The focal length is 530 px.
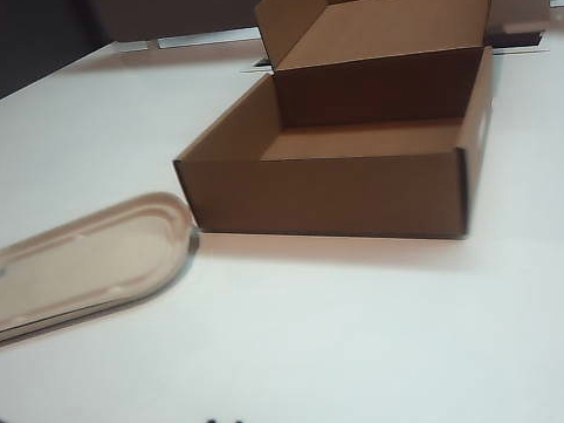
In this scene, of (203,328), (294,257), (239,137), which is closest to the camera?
(203,328)

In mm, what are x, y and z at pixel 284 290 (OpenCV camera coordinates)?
(2, 50, 339)

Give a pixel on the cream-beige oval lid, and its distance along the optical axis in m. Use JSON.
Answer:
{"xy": [70, 267], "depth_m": 0.405}

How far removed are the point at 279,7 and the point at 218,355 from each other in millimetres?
392

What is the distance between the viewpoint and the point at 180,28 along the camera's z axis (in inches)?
37.63

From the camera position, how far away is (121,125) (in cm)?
68.7

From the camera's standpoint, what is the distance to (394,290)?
317 mm

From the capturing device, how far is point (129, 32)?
3.350 ft

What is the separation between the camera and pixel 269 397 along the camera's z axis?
10.58 inches

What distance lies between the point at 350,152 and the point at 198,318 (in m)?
0.220

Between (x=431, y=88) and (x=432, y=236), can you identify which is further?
(x=431, y=88)

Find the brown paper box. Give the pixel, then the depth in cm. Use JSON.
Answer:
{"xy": [328, 191], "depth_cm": 35.1}

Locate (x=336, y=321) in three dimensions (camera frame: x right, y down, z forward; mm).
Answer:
(31, 64, 305)

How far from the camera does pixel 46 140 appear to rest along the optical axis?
0.706 metres

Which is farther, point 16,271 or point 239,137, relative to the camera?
point 239,137

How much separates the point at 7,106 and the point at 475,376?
899 mm

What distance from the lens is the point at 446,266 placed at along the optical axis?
0.325 metres

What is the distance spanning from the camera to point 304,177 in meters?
0.350

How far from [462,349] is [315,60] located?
14.07 inches
